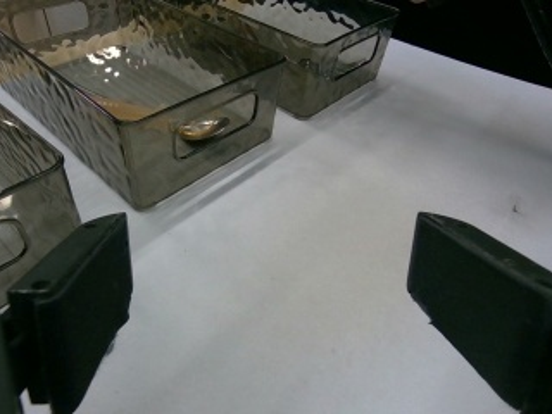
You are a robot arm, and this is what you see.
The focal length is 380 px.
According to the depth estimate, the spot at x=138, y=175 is 24 centimeters from the camera.
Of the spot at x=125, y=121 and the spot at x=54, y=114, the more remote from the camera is the spot at x=54, y=114.
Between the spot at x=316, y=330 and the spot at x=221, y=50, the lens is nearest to the spot at x=316, y=330.
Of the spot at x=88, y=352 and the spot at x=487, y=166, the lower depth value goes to the spot at x=88, y=352.
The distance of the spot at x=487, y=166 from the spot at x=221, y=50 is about 27 centimeters.
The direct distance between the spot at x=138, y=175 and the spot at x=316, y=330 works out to 15 centimeters.
